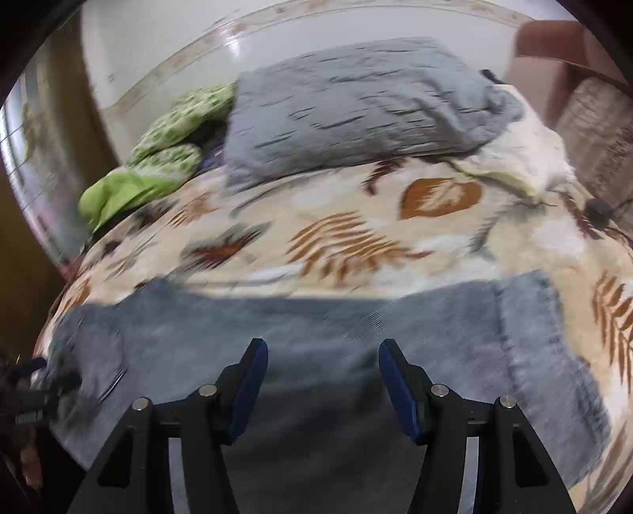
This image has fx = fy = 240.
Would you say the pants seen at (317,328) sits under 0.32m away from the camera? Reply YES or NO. YES
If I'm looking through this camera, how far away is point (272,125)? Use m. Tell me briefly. About 0.399m from the camera.
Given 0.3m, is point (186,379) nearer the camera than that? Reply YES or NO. YES
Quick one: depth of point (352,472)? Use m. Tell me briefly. Its depth is about 0.098m.
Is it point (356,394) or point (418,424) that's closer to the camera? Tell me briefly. Point (418,424) is in front.
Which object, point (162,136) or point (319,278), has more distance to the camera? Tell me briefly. I think point (162,136).
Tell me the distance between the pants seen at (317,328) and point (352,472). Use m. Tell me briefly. They're about 0.106m apart.
